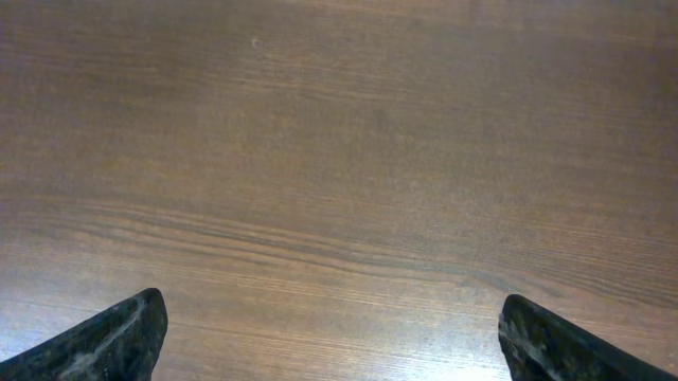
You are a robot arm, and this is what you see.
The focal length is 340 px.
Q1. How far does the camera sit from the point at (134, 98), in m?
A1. Roughly 0.351 metres.

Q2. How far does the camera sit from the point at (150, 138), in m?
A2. Roughly 0.346 metres.

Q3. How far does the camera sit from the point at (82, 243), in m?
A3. Roughly 0.334 metres.

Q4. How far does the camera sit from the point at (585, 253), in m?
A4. Roughly 0.343 metres.

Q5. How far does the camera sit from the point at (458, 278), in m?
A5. Roughly 0.337 metres.

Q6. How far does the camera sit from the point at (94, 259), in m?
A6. Roughly 0.332 metres.

